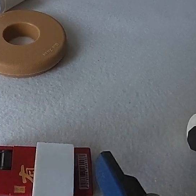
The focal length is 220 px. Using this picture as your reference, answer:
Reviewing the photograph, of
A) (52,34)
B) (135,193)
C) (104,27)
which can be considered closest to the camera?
(135,193)

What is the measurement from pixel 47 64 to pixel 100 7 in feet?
0.45

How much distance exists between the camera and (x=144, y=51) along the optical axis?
23.6 centimetres

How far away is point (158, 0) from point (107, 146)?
27.5 centimetres

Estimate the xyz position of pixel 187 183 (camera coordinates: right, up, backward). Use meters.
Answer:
(0.077, -0.067, -0.160)

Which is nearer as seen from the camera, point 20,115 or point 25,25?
point 20,115

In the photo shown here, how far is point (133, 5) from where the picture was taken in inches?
11.60

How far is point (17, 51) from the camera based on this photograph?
0.17 m

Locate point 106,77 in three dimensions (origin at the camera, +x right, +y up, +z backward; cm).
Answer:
(0.8, 1.8, -19.9)

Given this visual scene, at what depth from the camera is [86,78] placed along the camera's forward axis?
0.19 m

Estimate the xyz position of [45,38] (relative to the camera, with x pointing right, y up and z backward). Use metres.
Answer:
(-0.046, 0.053, -0.187)

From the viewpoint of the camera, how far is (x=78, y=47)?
0.701 feet

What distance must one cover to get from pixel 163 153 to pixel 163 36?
0.15m

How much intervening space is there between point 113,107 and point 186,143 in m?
0.07

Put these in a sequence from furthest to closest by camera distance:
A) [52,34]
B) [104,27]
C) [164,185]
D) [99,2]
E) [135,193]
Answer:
[99,2]
[104,27]
[52,34]
[164,185]
[135,193]

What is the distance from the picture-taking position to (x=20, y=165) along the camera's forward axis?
0.412 feet

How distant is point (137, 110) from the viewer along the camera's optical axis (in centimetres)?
18.7

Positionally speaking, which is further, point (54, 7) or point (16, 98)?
point (54, 7)

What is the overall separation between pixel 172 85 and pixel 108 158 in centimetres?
14.0

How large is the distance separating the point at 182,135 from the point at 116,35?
0.13 meters

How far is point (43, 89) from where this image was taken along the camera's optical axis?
17.5 cm

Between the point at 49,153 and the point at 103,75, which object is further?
the point at 103,75

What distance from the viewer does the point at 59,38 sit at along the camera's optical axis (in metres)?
0.19
